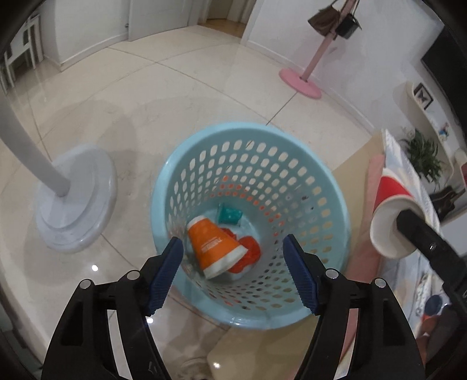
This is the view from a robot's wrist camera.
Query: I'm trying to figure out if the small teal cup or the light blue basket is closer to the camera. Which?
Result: the light blue basket
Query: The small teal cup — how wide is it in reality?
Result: roughly 0.060m
